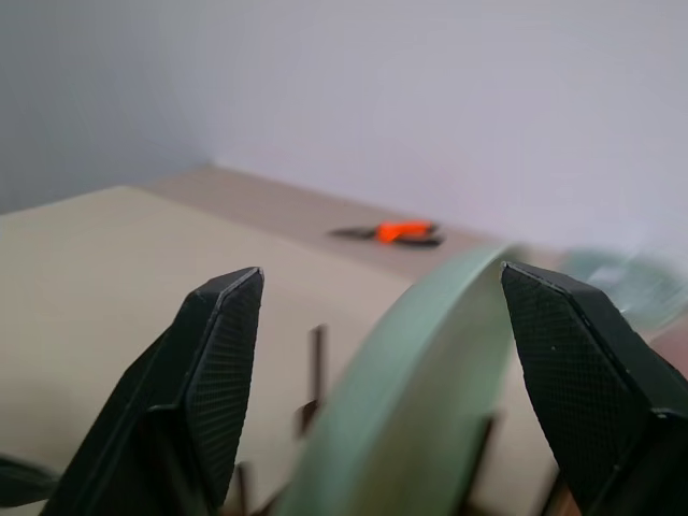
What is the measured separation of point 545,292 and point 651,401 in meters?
0.028

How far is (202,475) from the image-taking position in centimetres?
6.4

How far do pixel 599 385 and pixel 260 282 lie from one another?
0.069 m

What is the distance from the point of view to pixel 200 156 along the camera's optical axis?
87.5 centimetres

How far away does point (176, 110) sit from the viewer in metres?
0.863

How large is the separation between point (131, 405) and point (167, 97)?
93.4cm

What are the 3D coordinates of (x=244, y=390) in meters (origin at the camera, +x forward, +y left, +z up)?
(0.085, 0.019, -0.027)

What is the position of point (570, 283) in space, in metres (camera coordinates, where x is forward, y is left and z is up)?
(0.079, -0.044, -0.005)

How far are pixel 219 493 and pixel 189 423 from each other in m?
0.019

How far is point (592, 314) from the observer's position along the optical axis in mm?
70

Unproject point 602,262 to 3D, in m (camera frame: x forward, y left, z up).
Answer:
(0.513, -0.322, -0.006)

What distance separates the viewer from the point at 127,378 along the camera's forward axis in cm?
6.3

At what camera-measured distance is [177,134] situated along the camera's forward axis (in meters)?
0.883

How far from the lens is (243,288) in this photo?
0.282 ft

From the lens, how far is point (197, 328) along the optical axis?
6.9 cm

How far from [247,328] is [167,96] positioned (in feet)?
2.984

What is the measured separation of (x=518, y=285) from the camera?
0.307ft
